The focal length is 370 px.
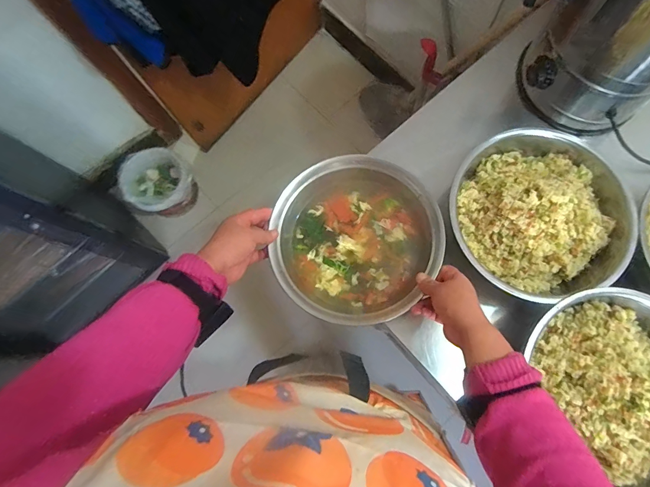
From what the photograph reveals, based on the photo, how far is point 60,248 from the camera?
1214mm

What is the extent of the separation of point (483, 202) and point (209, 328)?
0.466 m

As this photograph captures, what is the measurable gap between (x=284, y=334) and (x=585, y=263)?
1.110 m

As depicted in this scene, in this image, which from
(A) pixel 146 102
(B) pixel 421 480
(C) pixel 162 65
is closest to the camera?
(B) pixel 421 480

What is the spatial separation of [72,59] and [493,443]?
4.939 feet

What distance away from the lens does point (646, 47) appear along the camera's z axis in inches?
19.77

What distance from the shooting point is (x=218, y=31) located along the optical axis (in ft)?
3.571

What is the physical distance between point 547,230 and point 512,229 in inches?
2.04

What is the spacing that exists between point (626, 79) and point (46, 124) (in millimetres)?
1580

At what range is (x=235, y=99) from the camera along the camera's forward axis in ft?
4.836

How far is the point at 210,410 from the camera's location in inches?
11.53

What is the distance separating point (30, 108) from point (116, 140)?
0.303 metres

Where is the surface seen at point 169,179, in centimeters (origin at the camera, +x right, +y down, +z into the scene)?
(-61.2, -25.6, 153.5)

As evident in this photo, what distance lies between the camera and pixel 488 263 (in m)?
0.589

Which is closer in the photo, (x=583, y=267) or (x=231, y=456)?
(x=231, y=456)

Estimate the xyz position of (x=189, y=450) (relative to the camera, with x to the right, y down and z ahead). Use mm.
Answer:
(-88, 137, 252)

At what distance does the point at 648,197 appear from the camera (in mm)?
526

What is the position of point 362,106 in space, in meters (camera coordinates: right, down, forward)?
(0.172, -0.609, 1.621)

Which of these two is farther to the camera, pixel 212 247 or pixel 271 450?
pixel 212 247

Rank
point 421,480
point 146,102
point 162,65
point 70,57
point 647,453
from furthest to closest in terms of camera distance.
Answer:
point 146,102 > point 70,57 > point 162,65 > point 647,453 > point 421,480

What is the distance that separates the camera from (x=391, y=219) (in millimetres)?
628

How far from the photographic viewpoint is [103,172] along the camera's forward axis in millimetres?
1562
